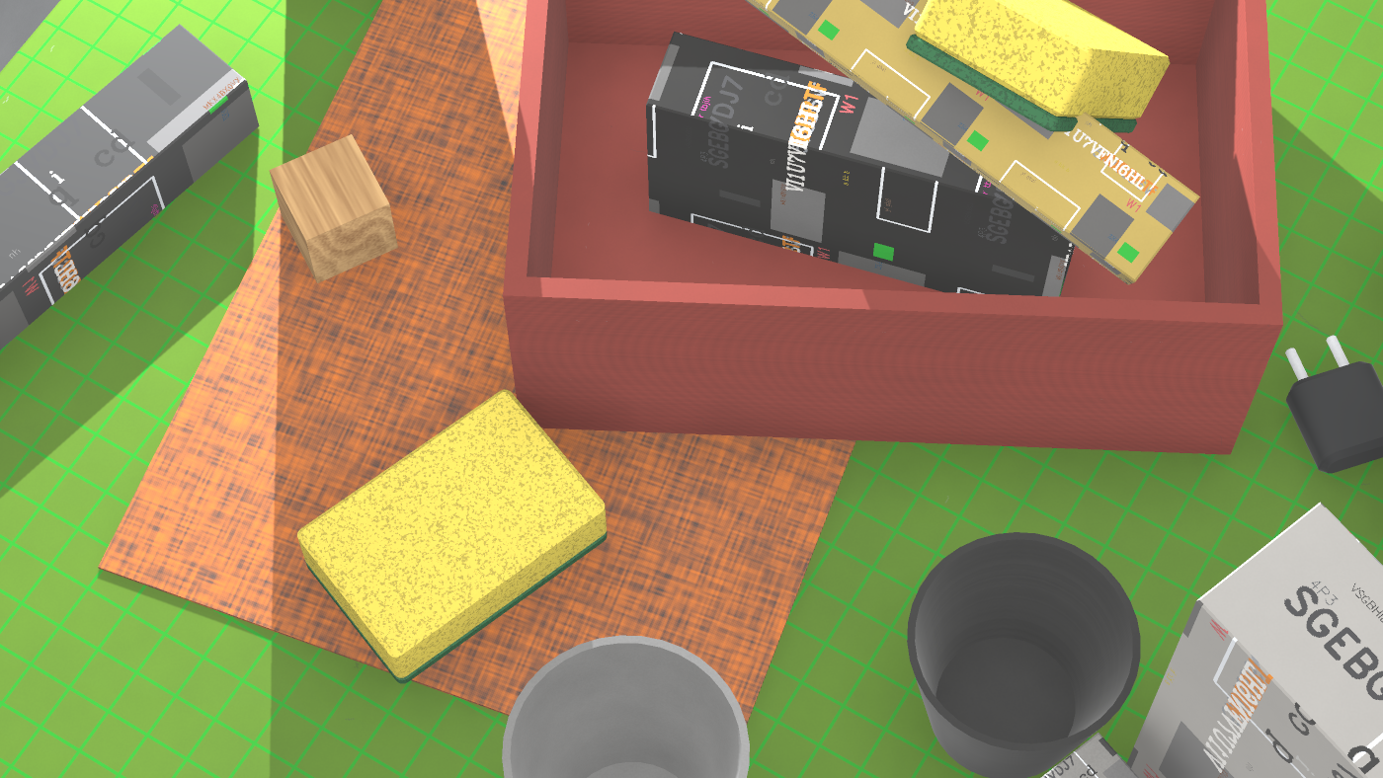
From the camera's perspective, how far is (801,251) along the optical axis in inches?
48.51

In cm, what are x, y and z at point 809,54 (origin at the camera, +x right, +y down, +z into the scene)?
(5.3, -15.1, 127.9)

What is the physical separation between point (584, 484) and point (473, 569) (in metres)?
0.057

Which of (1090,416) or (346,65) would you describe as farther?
(346,65)

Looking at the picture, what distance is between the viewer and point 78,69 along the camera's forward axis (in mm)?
1282

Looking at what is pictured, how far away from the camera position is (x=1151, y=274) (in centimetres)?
123.0

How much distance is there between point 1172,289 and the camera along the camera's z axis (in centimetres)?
122.6

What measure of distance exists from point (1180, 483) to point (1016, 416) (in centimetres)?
8.0

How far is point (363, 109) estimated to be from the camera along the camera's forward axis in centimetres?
127.1

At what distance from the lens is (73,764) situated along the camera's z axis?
1139 mm

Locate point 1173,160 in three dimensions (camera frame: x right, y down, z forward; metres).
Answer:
(0.213, -0.101, 1.255)

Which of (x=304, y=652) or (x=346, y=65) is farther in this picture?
(x=346, y=65)

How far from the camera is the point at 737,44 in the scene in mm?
1278

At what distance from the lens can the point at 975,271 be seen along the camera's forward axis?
3.937ft

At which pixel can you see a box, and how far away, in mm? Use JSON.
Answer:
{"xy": [833, 177], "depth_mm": 1168}

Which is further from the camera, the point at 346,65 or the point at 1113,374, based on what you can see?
the point at 346,65

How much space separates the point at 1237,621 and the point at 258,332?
468 mm

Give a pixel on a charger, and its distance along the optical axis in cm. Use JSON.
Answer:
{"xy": [1339, 411], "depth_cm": 118.4}

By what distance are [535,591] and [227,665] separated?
0.129 metres
